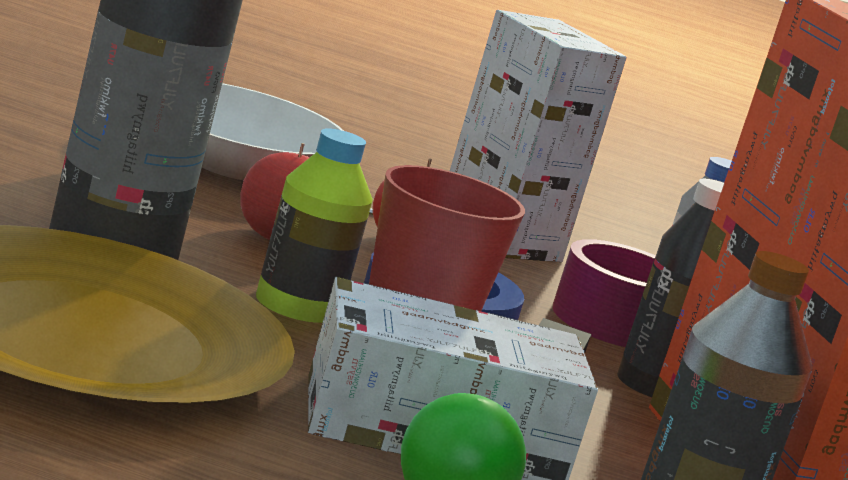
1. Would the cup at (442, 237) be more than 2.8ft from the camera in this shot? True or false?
true
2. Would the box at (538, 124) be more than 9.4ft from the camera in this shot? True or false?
false
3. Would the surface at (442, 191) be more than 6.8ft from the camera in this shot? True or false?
false
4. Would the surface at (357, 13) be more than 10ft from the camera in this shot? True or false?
false
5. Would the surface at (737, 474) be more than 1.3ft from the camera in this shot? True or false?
true
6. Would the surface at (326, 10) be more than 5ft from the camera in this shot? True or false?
true
